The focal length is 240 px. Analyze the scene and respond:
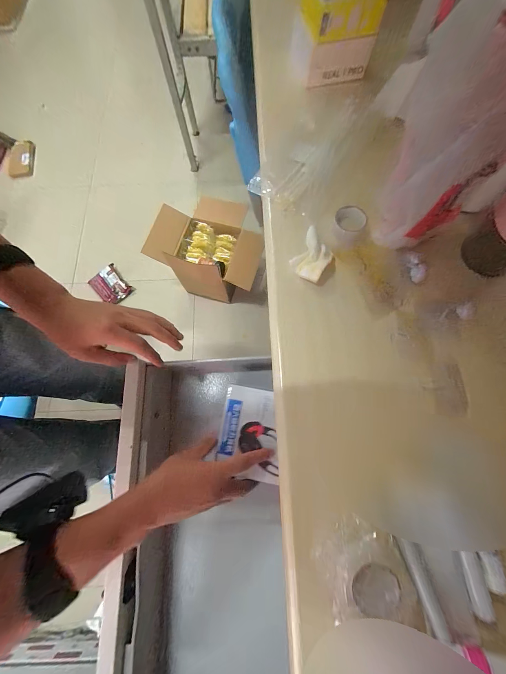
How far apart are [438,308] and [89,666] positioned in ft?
4.201

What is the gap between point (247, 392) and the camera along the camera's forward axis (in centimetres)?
36.8

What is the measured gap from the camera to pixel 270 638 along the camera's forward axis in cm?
37.6

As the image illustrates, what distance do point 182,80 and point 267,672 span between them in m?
1.948

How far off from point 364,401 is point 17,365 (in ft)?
1.906

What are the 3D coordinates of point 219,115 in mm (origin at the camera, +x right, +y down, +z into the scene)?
(-182, -1208, 1319)

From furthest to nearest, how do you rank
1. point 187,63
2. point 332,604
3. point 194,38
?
point 187,63
point 194,38
point 332,604

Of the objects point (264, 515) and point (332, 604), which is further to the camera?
point (264, 515)

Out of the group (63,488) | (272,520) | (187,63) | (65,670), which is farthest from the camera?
(187,63)

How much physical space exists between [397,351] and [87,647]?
125.8cm

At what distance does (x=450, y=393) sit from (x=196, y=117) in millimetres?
1843

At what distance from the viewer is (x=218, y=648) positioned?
366 mm

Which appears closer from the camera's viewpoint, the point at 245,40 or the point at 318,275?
the point at 318,275

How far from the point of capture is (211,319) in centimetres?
117.5

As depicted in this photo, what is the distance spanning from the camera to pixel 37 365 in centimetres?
46.6

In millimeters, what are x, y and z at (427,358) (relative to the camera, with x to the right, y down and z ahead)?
(197, 25, 269)

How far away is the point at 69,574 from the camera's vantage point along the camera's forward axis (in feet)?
0.705

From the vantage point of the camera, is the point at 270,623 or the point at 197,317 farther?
the point at 197,317

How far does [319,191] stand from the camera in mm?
342

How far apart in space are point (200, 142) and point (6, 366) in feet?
5.524

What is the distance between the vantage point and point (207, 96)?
1251 millimetres

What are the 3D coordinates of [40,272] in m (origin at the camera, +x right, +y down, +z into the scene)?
(-0.262, -0.078, 0.297)

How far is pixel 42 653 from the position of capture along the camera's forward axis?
2.421ft
